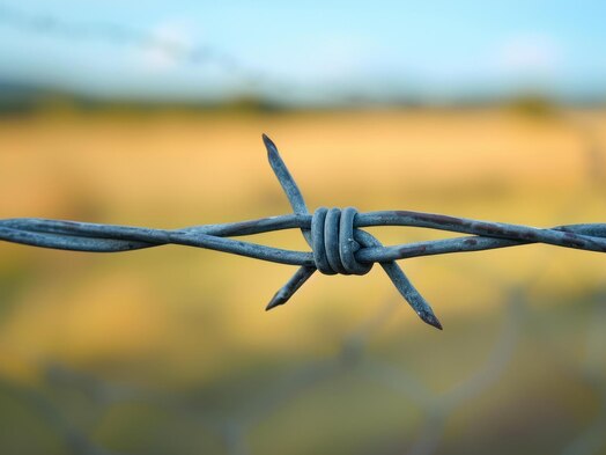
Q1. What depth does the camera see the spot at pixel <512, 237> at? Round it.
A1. 0.18m

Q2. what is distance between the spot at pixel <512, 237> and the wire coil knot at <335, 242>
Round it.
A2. 0.03m

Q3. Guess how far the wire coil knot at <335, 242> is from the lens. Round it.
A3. 0.19m

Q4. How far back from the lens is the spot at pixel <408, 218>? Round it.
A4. 0.19m

